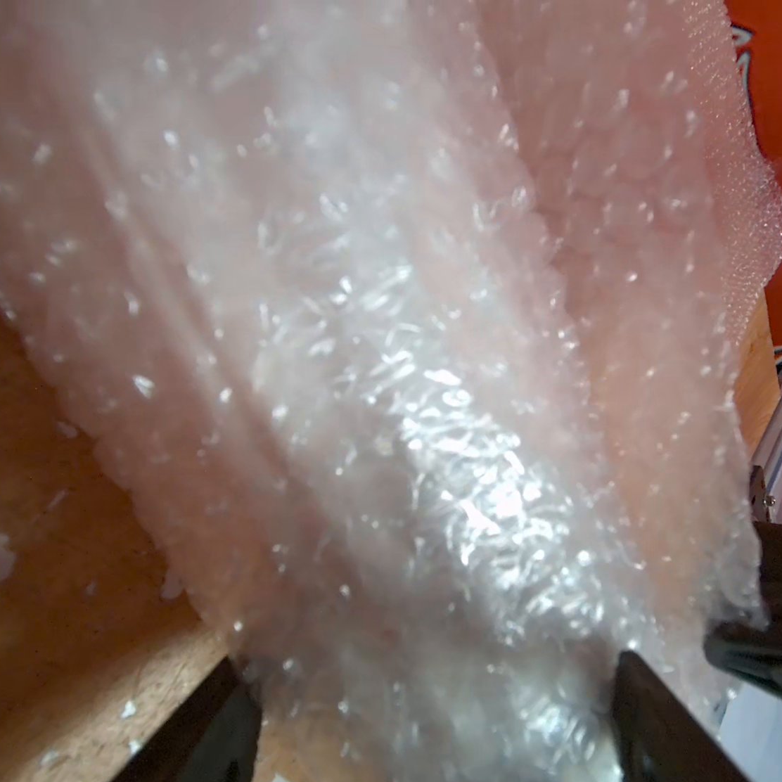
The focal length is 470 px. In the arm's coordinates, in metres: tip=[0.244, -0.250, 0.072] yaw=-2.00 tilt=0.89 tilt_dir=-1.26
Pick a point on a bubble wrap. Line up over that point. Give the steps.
Bubble wrap: at (356, 247)
Going straight down, the gripper lands at: (303, 608)
Error right in the picture ≈ -0.032 m, ignoring height (the point only appears right of the landing spot because of the viewpoint)
Error up in the picture ≈ 0.068 m
Picture right, in the arm's axes = (cos(yaw), sin(yaw)) = (cos(-2.00), sin(-2.00)) = (-0.416, -0.909)
Picture up, in the arm's axes = (-sin(yaw), cos(yaw)) = (0.909, -0.416)
Move = error right · picture right + error up · picture up = -0.032 · (-0.416, -0.909) + 0.068 · (0.909, -0.416) = (0.075, 0.001) m
Goal = tip + move = (0.244, -0.250) + (0.075, 0.001) = (0.319, -0.249) m
Distance to move = √(0.075² + 0.001²) = 0.075 m
Lined up before the move (within 0.02 m)? 0.075 ≥ 0.02, so no
